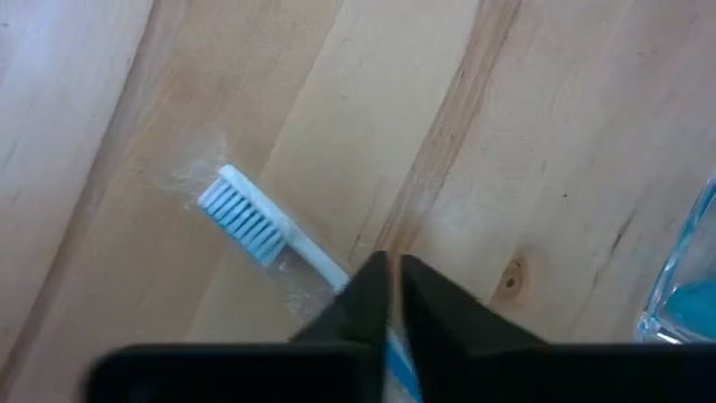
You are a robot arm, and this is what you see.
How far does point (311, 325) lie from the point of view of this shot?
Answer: 2.6 inches.
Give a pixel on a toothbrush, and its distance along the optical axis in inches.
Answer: (263, 227), 3.9 inches
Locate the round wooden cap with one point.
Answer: Not in the image.
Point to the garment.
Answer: No garment visible.
